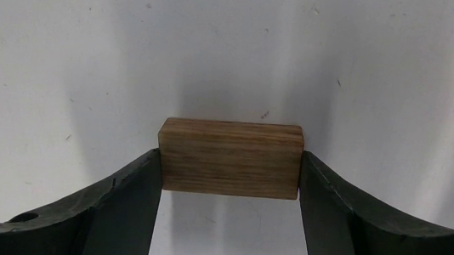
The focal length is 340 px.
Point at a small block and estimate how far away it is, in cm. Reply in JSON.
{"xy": [207, 156], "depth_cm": 13.8}
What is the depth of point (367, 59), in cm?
13.1
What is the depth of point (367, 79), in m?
0.134
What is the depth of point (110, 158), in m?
0.159
